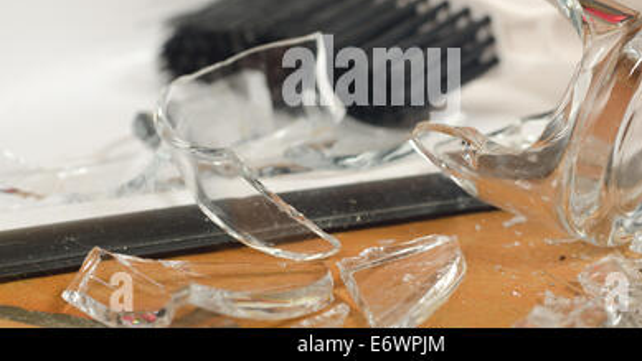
Compare the depth of the brush and the broken glass jar; which is closer to the camera?
Answer: the broken glass jar
camera to the broken glass shard at (x=195, y=290) distance pls
I need it in inches.
Answer: about 17.5 inches
Looking at this photo, what's the depth of the point at (x=393, y=109) in inches?
Answer: about 22.1 inches
